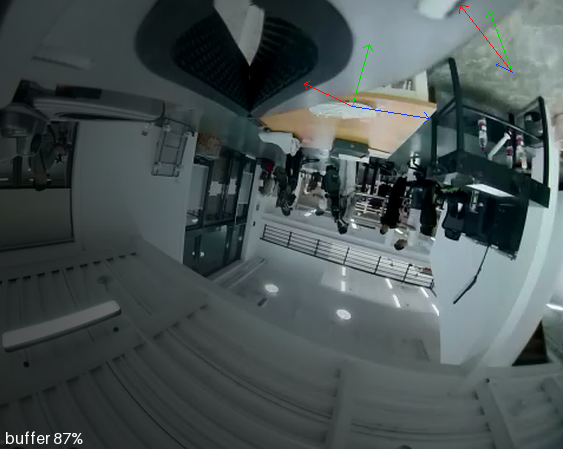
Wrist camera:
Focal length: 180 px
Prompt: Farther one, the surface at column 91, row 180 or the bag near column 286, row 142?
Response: surface at column 91, row 180

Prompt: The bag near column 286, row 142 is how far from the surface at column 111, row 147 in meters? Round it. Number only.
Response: 2.8

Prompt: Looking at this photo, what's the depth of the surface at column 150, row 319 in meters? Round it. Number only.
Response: 1.4

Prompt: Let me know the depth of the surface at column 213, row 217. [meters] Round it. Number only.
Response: 5.4

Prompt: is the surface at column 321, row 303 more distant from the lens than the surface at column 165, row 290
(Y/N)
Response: Y.

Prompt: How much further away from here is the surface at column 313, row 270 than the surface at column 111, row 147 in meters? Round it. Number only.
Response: 5.8

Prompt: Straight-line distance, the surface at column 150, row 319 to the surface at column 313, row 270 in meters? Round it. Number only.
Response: 6.8

